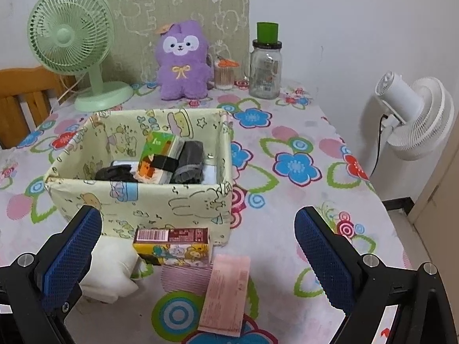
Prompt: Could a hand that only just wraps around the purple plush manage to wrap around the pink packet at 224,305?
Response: Yes.

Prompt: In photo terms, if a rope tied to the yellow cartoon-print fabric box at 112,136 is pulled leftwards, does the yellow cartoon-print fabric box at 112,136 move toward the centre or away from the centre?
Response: Away from the centre.

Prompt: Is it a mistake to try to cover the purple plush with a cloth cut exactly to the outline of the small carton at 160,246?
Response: Yes.

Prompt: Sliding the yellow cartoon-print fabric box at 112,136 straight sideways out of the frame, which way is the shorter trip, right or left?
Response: Left.

